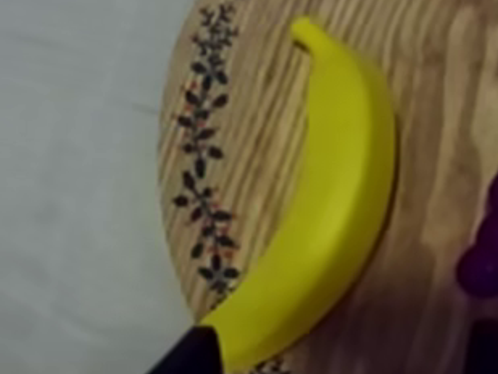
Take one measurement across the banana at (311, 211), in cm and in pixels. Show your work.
True size: about 12.8 cm
Opposite edges: (268, 356), (358, 55)
Apparent size = sqrt((358 - 268)^2 + (356 - 55)^2) = 314 px
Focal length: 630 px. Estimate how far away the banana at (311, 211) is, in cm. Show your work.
Depth = focal length * true size / apparent size = 630 * 12.8 / 314 = 25.7 cm
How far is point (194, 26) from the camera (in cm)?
28.9
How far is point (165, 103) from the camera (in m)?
0.292
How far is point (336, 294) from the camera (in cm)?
24.6
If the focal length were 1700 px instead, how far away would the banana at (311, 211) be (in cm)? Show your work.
Depth = focal length * true size / apparent size = 1700 * 12.8 / 314 = 69.3 cm
